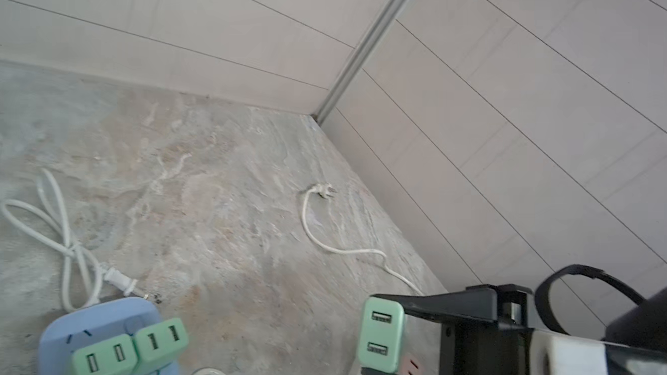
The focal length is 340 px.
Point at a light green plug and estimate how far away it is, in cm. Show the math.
Location: (160, 341)
Endpoints: (146, 327), (164, 365)
Size in pixels = sqrt((164 - 146)^2 + (365 - 327)^2) = 42 px
Real size: about 3.4 cm
Distance from the camera = focal length * real size / size in pixels = 340 * 3.4 / 42 = 27.5 cm
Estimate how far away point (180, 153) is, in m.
0.545
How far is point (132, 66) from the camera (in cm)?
60.8
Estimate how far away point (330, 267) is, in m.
0.565
